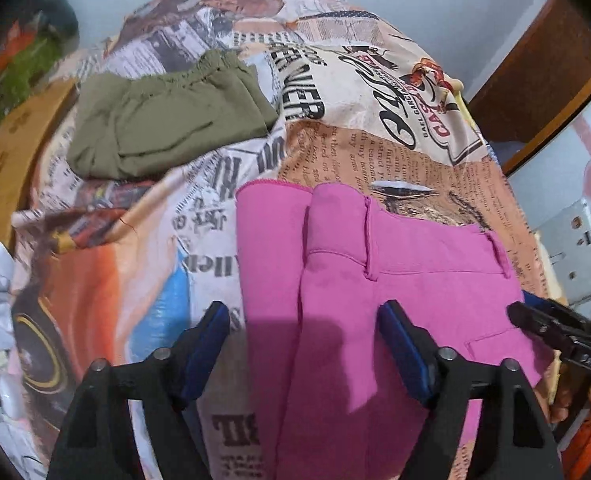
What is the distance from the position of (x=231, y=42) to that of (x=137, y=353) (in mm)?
535

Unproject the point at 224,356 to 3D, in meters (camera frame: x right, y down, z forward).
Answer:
(-0.038, 0.061, 0.114)

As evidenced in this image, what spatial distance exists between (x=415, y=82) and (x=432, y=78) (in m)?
0.039

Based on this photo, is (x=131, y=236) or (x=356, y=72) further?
(x=356, y=72)

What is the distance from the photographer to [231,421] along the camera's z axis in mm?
95

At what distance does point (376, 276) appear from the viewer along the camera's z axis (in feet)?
0.381

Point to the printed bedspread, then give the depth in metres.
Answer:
(383,117), 0.261 metres

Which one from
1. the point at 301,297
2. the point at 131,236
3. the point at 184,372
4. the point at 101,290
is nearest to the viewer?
the point at 184,372

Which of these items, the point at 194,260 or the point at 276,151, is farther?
the point at 276,151

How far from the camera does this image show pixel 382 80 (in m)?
0.298

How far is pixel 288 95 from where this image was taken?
0.235 m

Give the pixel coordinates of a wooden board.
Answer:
(7, 153)

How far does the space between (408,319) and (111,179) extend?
30.6 centimetres

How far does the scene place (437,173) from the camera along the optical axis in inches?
11.79

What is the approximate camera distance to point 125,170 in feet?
0.707

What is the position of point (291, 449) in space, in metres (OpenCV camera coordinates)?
(-0.003, 0.086, 0.073)

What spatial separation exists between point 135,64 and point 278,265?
0.461 m

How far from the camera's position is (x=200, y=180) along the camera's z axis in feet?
0.726

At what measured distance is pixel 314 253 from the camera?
116mm
